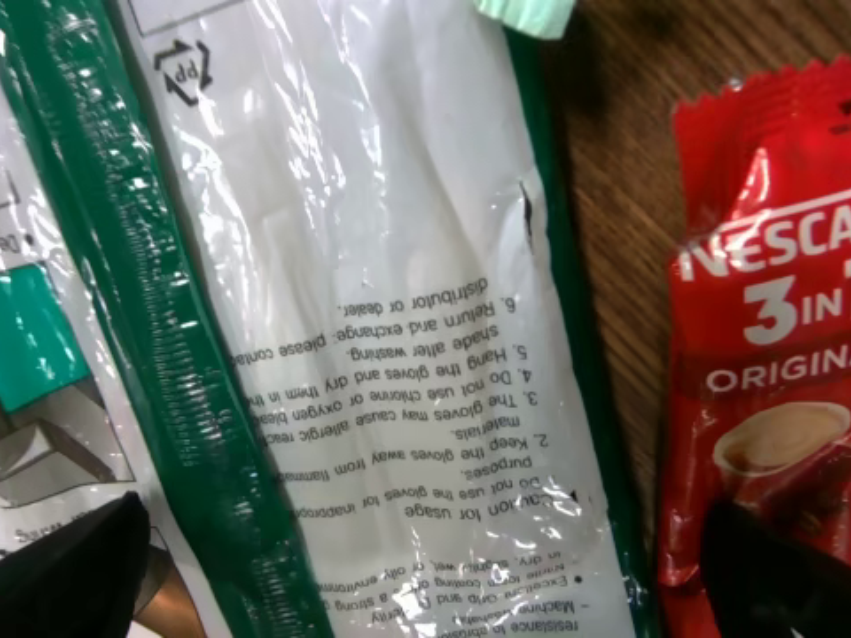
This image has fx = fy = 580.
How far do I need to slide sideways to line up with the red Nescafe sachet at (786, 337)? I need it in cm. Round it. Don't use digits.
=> Five centimetres to the right.
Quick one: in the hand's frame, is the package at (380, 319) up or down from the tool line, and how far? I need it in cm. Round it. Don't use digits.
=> Four centimetres up.
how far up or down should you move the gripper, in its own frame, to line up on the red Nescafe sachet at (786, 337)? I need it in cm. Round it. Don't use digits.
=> Four centimetres up.
